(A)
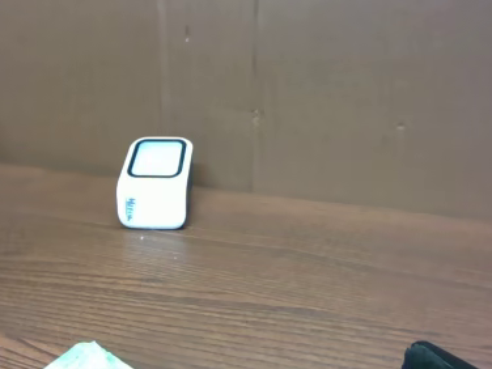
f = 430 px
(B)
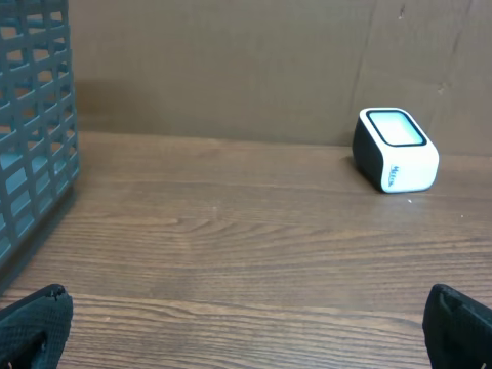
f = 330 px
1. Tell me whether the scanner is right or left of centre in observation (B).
right
